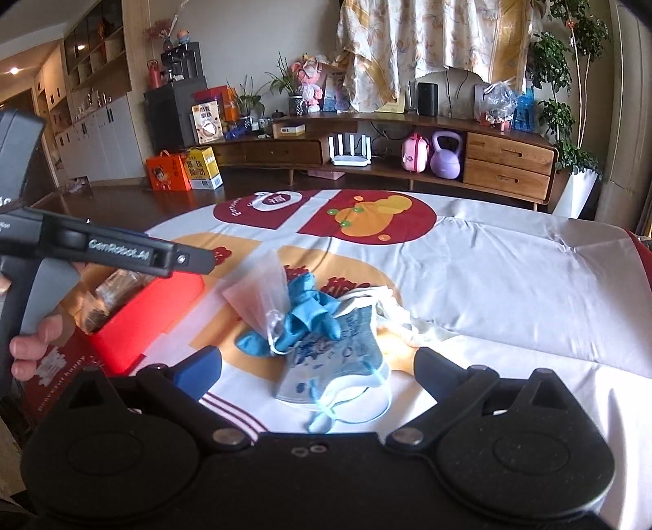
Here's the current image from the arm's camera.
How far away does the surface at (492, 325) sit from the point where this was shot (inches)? 12
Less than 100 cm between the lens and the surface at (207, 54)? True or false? false
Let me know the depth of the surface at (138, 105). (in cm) 212
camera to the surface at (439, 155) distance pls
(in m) 1.47
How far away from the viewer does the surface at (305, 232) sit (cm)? 50
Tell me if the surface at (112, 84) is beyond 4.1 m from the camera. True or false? false
